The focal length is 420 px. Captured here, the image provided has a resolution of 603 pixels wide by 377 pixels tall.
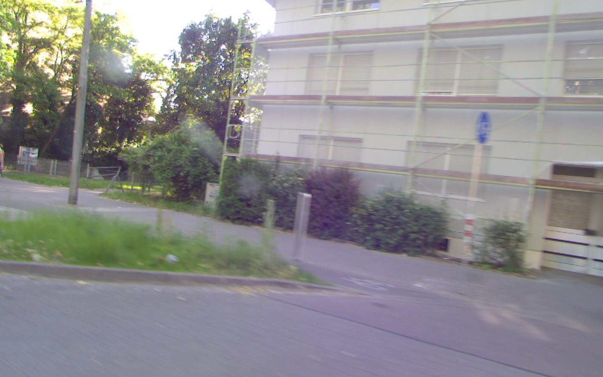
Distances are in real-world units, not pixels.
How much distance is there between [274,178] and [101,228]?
811cm

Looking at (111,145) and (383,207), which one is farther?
(111,145)

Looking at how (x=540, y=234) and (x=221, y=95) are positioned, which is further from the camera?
(x=221, y=95)

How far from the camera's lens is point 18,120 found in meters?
29.9

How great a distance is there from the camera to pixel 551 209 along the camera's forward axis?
1179cm

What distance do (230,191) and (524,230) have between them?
8665 mm

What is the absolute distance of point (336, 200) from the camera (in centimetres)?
1237

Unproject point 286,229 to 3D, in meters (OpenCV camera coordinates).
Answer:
(-0.48, 1.24, 13.16)

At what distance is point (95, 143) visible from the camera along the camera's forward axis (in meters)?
35.4

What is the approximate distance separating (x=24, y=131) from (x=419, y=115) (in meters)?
31.6

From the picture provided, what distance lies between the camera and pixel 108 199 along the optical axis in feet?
56.2

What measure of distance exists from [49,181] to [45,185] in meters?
1.53

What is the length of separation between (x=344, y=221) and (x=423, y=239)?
2.35 meters

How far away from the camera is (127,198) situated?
1718 cm

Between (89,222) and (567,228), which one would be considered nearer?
(89,222)

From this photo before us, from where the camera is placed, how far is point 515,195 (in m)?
11.4

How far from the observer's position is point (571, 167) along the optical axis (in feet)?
36.9

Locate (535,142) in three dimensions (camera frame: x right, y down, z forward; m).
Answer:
(6.27, -1.19, 11.32)

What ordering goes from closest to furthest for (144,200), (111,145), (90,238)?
(90,238), (144,200), (111,145)

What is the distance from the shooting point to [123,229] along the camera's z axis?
21.7 feet

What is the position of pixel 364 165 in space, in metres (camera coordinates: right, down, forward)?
(1.93, -0.68, 12.81)

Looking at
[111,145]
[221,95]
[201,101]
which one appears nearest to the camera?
[201,101]

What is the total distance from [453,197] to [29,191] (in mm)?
15693
